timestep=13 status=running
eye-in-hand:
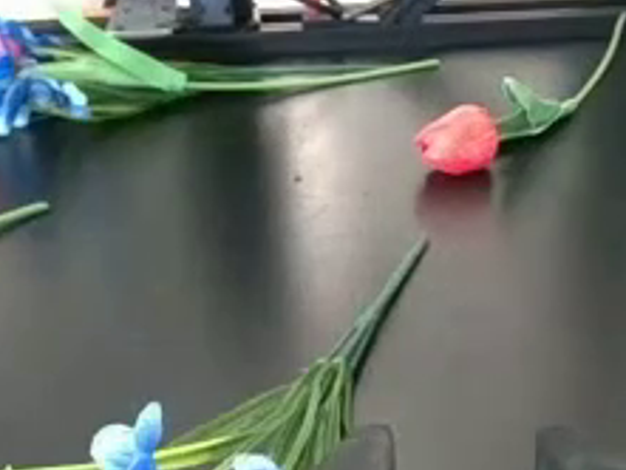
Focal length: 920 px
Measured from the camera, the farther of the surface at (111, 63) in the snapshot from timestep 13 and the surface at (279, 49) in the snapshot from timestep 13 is the surface at (279, 49) in the snapshot from timestep 13.
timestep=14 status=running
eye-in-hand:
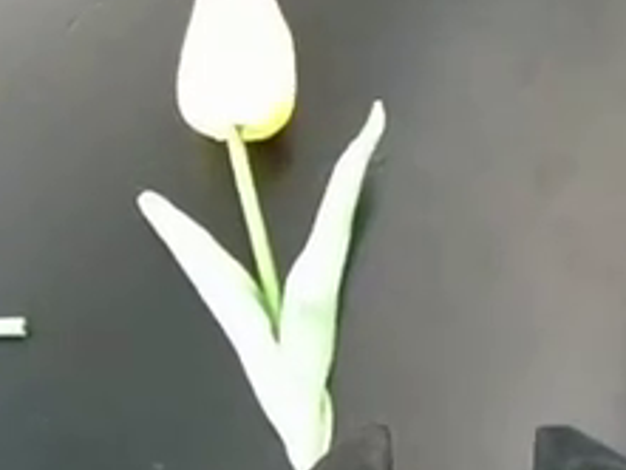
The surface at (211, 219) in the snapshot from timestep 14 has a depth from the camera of 28 cm.
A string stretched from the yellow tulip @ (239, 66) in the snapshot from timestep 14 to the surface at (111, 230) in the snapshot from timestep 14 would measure 6 cm.
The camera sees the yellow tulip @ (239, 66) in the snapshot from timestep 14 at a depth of 28 cm.
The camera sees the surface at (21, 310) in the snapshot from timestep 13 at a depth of 41 cm.
